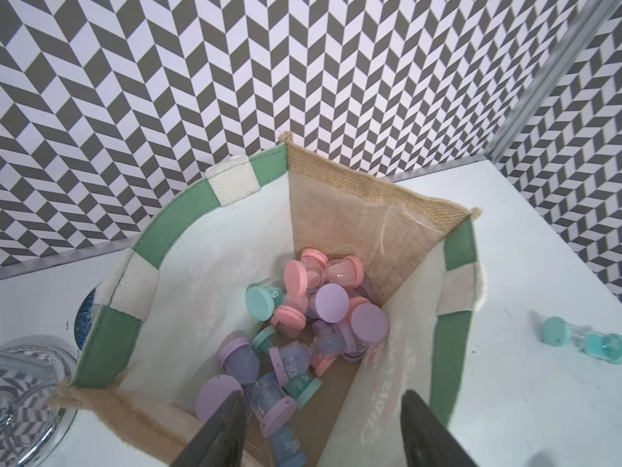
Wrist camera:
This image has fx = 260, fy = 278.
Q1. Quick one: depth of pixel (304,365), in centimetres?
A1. The depth is 31.1 centimetres.

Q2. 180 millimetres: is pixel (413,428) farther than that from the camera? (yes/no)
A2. No.

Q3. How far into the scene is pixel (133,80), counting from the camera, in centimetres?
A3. It's roughly 30.0 centimetres from the lens.

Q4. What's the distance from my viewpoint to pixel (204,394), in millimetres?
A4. 251 millimetres from the camera.

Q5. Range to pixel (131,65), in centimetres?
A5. That's 29.0 centimetres.

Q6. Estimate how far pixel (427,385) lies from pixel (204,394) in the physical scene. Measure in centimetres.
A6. approx 20.6 centimetres

